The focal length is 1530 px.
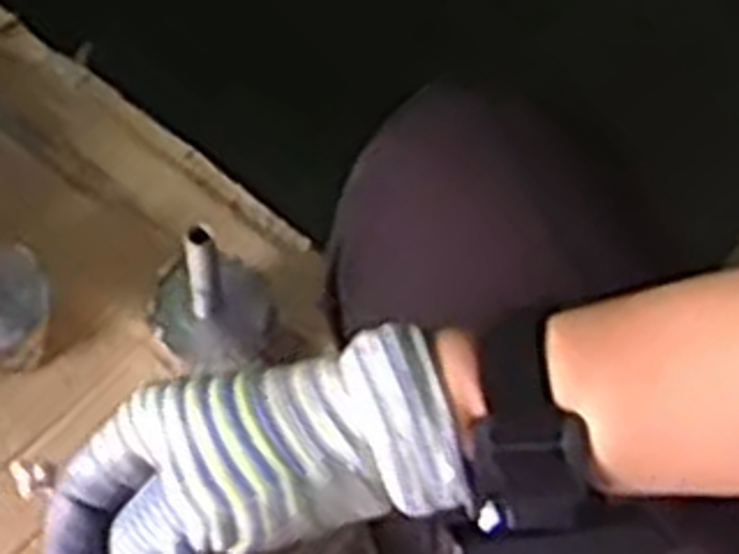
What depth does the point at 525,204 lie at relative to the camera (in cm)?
63.7

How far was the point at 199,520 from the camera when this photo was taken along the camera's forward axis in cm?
49.5

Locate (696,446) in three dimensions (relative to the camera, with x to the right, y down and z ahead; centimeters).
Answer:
(10.2, 5.4, 50.0)

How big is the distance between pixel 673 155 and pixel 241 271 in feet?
2.41

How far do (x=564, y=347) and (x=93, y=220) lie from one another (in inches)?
15.63

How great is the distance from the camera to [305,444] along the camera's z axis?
504mm

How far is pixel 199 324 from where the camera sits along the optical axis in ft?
2.46

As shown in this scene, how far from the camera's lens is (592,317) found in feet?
1.67

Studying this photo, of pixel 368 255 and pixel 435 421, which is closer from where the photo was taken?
pixel 435 421

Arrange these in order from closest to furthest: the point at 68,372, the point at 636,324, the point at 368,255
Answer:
1. the point at 636,324
2. the point at 368,255
3. the point at 68,372

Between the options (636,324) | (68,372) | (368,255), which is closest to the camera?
(636,324)

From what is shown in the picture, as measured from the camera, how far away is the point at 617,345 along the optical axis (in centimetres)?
50.0

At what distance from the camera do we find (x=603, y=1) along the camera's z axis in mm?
1387

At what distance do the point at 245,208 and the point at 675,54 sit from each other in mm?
657

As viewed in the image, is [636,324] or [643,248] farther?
[643,248]

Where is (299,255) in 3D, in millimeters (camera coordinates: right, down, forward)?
(-38, -12, 824)

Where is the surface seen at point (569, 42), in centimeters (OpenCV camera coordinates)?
(17.7, -21.1, 141.0)

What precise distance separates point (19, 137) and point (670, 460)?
0.48 m

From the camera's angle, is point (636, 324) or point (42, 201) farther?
point (42, 201)

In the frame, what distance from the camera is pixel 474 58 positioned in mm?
1448

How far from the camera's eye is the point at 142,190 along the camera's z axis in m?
0.84

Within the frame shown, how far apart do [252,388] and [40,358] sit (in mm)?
283

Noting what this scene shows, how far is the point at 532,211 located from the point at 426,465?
6.52 inches
